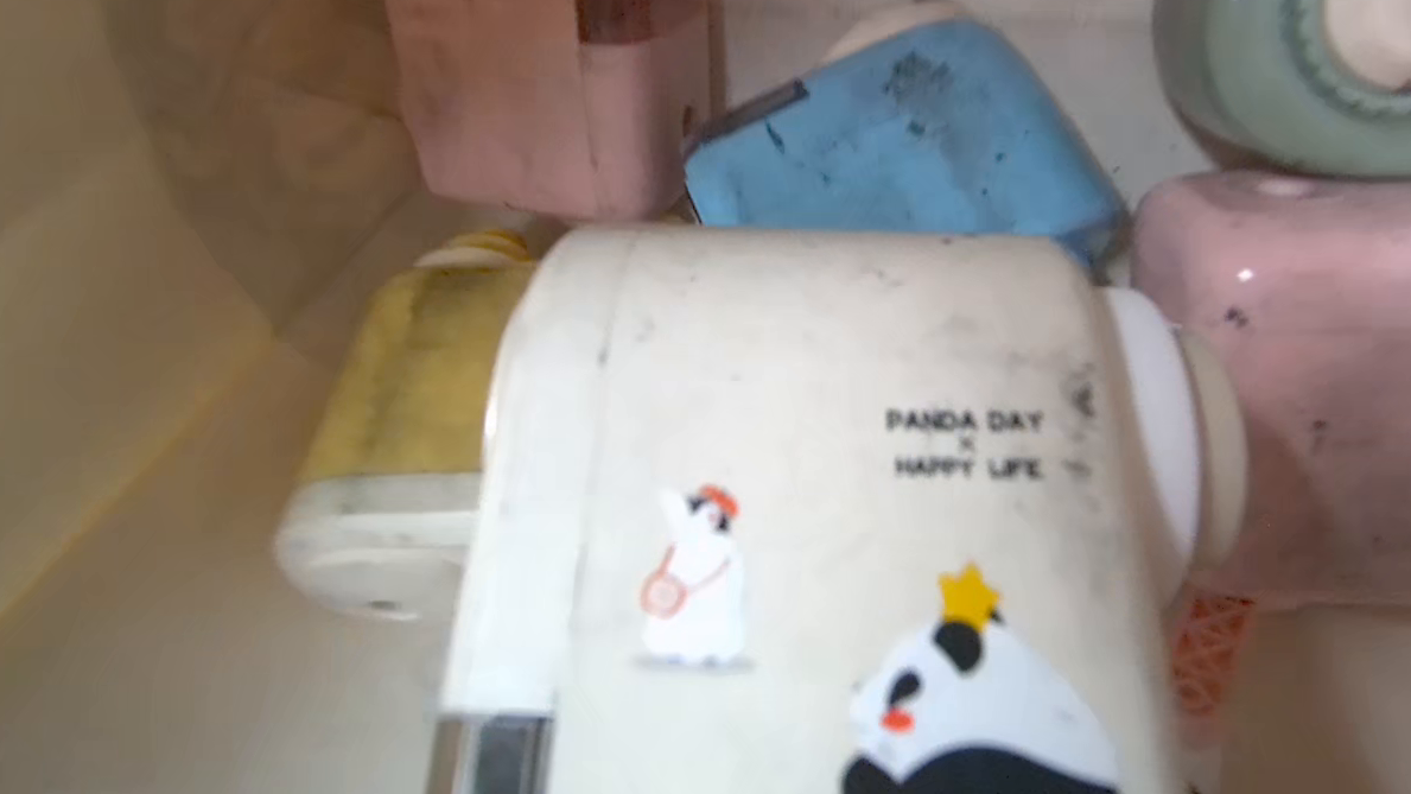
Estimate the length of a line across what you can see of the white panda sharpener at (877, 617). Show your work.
Actual span ≈ 6.3 cm
Edges: (453, 617), (1162, 617)
Span in the image = 1162 - 453 = 709 px
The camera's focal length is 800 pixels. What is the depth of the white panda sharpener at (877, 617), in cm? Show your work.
Distance = focal length × actual span / span in the image = 800 × 6.3 / 709 = 7.1 cm
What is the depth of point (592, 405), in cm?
7.8
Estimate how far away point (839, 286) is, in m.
0.09
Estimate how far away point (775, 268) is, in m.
0.09
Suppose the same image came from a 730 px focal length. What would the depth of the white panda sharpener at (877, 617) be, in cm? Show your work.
Distance = focal length × actual span / span in the image = 730 × 6.3 / 709 = 6.5 cm
